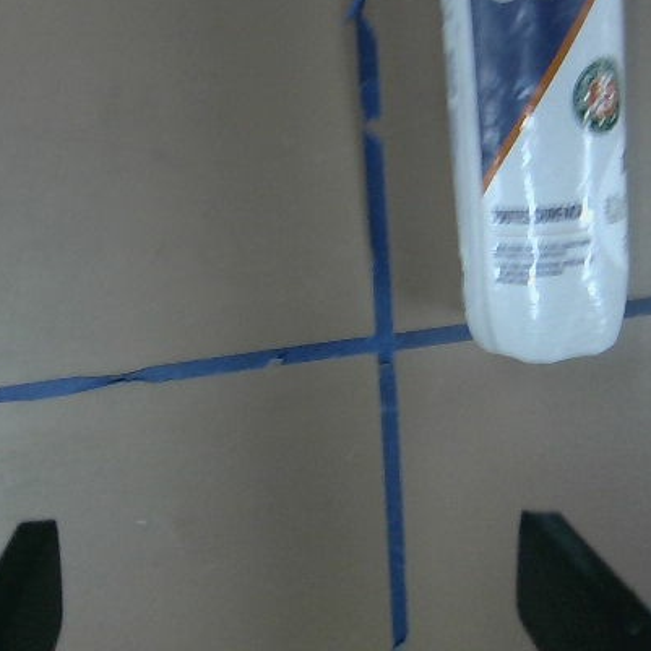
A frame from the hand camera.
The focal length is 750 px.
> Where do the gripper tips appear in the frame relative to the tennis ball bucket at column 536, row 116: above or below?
The gripper tips appear below the tennis ball bucket at column 536, row 116 in the frame.
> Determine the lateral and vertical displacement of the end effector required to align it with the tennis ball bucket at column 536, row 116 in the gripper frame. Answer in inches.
Shift 4.7 in right and 4.1 in up.
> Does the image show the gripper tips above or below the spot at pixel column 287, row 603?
The gripper tips appear above the spot at pixel column 287, row 603 in the image.
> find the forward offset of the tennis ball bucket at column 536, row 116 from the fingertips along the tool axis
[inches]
Estimated 6.6 in.
